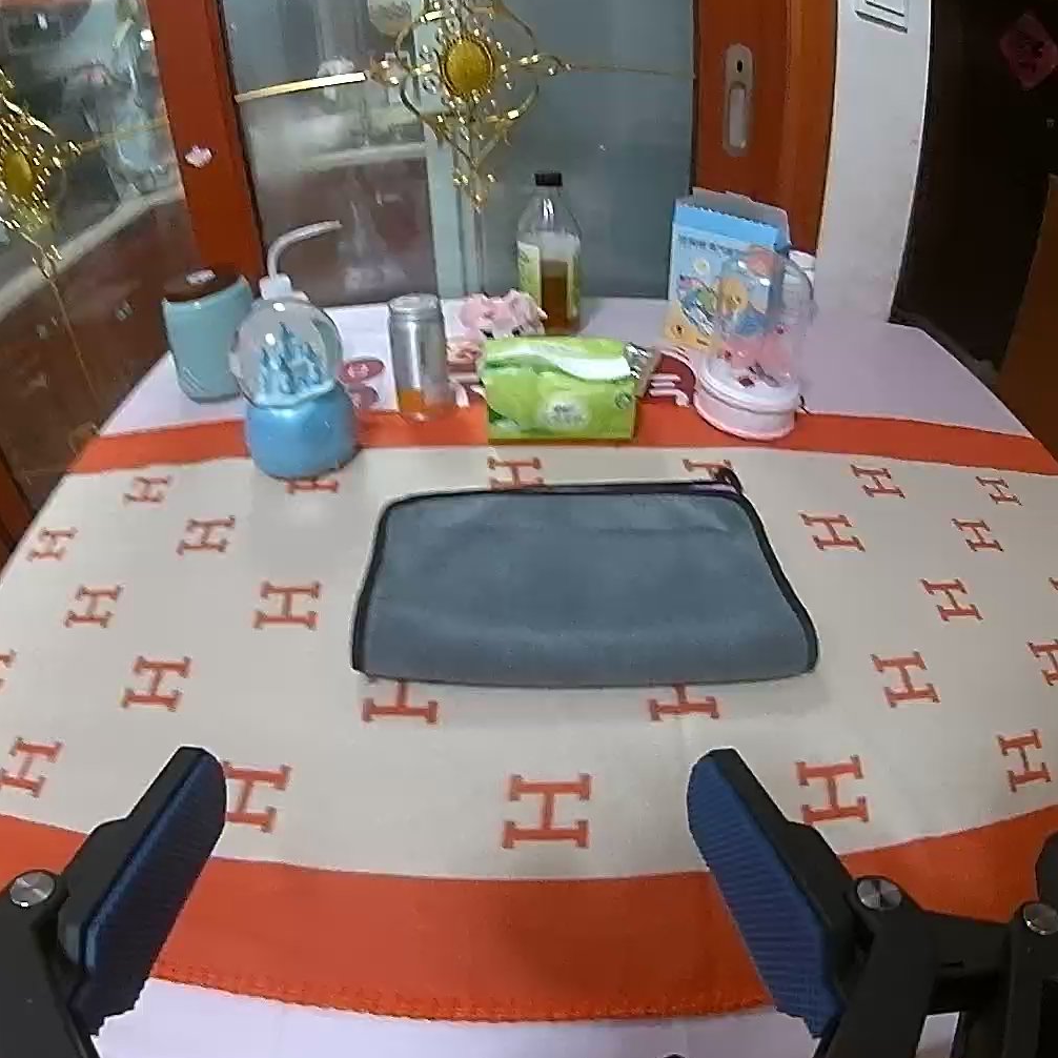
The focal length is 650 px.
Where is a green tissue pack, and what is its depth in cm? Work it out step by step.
Location: (557, 390)
Edge pixels: (482, 390), (641, 387)
Apparent size = √((641 - 482)² + (390 - 387)²) = 159 px
True size ≈ 13.9 cm
Depth = focal length · true size / apparent size = 650 · 13.9 / 159 = 56.8 cm
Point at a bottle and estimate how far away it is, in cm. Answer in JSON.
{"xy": [545, 256], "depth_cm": 65.7}
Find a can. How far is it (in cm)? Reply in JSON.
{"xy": [418, 358], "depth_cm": 57.4}
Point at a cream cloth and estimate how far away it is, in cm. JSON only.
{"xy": [664, 794], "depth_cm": 33.9}
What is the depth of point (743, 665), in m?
0.373
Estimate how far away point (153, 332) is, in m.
0.951
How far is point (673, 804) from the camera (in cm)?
33.3
